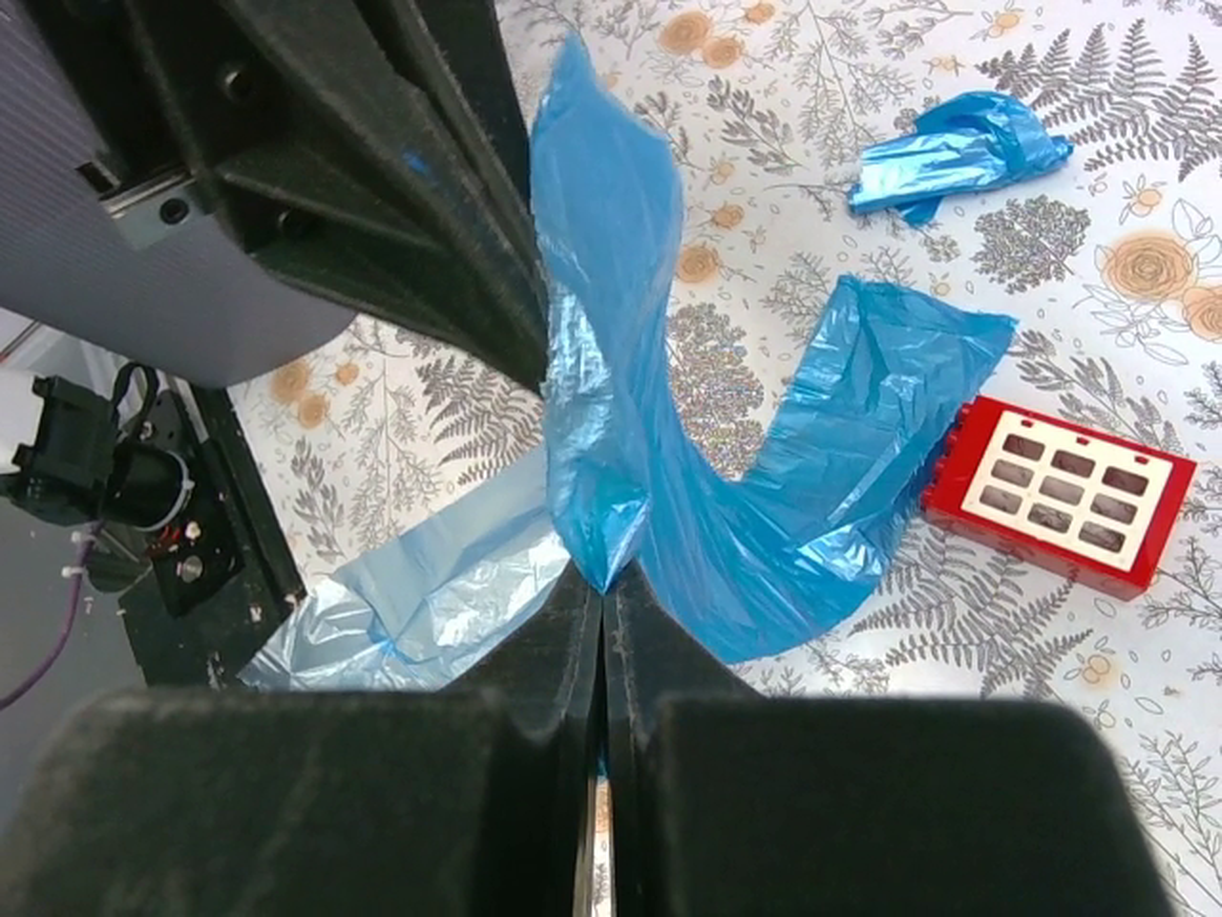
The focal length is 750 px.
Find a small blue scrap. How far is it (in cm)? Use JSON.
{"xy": [978, 142], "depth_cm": 42.1}
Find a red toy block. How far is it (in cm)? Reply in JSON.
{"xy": [1072, 497], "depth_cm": 34.3}
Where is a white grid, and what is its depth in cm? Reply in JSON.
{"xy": [1054, 438], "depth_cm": 35.3}
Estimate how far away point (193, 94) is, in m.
0.125
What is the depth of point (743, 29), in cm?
54.2
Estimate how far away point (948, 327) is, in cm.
41.6
